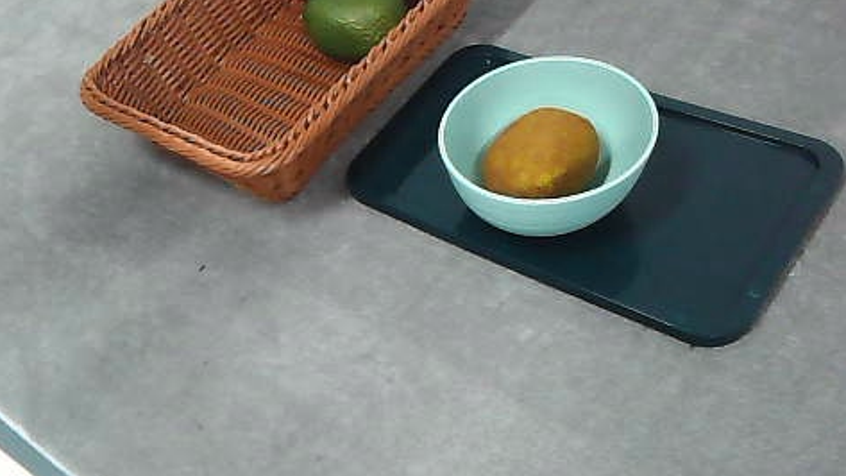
How wide is the orange-brown fruit at 542,153 where the fingers would close on it?
[A] 0.06 meters [B] 0.14 meters

[A]

Teleop here, how wide is the mint-teal bowl at 473,104 so I can set the jaws?
[A] 0.06 meters [B] 0.04 meters [C] 0.02 meters [D] 0.12 meters

[D]

How far is the mint-teal bowl at 473,104 from the orange-brown fruit at 542,153?
[A] 0.03 meters [B] 0.06 meters [C] 0.12 meters

[B]

How far back from the lens is the orange-brown fruit at 542,153?
[A] 0.46 meters [B] 0.91 meters

[A]

I'd like the distance from the camera to the mint-teal bowl at 473,104.
[A] 1.00 meters [B] 0.49 meters

[B]

